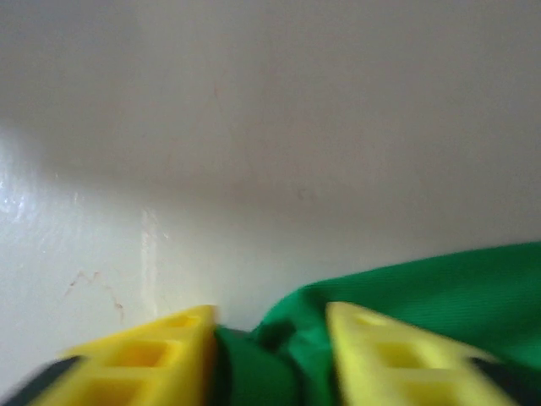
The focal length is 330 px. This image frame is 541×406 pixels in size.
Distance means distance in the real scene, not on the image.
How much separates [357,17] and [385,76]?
2.7 centimetres

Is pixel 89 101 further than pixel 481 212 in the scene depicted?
Yes

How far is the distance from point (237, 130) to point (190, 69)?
33 mm

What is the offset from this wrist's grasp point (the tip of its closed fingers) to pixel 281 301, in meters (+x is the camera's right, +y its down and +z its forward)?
(0.002, -0.005, 0.004)

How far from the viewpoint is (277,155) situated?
112 mm

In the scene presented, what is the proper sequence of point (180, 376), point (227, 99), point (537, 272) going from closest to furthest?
point (180, 376)
point (537, 272)
point (227, 99)

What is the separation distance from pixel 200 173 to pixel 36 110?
73 mm

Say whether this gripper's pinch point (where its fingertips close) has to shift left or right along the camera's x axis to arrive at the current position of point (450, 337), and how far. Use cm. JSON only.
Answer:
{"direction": "right", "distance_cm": 4.7}

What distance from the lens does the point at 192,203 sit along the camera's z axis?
110mm

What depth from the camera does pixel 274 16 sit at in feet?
0.42

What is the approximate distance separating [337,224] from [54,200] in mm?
98

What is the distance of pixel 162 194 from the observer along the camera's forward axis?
11.2 centimetres

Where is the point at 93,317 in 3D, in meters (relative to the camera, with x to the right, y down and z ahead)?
(-0.055, 0.036, 0.104)

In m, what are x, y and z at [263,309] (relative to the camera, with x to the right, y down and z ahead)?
(-0.002, 0.032, 0.099)

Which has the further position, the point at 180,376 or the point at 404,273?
the point at 404,273

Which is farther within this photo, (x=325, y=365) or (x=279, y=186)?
(x=279, y=186)

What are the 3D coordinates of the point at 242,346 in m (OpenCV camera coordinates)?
(-0.007, 0.037, 0.085)

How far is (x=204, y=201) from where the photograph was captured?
0.11 m

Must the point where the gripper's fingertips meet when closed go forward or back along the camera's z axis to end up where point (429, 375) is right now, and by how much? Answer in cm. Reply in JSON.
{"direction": "back", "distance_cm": 3.5}

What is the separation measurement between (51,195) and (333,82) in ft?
0.35

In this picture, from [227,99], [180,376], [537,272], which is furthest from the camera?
[227,99]

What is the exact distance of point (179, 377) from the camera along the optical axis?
6.3 cm

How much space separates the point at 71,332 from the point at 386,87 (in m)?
0.13

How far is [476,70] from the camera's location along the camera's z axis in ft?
0.37

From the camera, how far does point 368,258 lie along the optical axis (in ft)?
0.33

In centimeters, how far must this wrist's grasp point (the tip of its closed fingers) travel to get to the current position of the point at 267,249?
2.1

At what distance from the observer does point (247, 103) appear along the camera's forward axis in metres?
0.12
